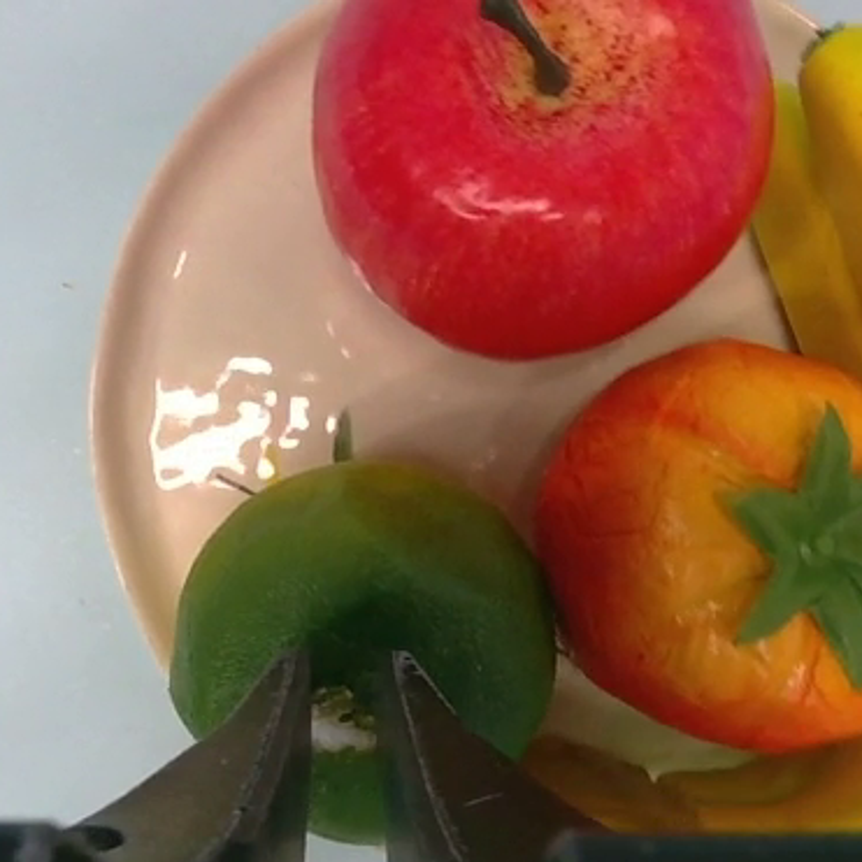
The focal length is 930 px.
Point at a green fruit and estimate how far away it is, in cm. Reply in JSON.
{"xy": [365, 605], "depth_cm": 16.1}
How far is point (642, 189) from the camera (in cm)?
14.1
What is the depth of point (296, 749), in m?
0.114
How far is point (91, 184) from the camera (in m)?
0.218
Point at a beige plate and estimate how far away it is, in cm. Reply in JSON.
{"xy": [228, 349], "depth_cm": 21.8}
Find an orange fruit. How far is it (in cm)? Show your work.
Pixel: (737, 547)
Opposite edges: (699, 737), (801, 355)
Size in the image = sqrt((801 - 699)**2 + (737 - 355)**2) = 395 px
True size ~ 7.5 cm
Distance from the camera = focal length * true size / size in the image = 930 * 7.5 / 395 = 17.7 cm
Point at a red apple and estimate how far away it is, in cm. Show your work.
Pixel: (540, 163)
Opposite edges: (319, 180), (760, 180)
Size in the image = 760 - 319 = 441 px
True size ~ 7.3 cm
Distance from the camera = focal length * true size / size in the image = 930 * 7.3 / 441 = 15.4 cm
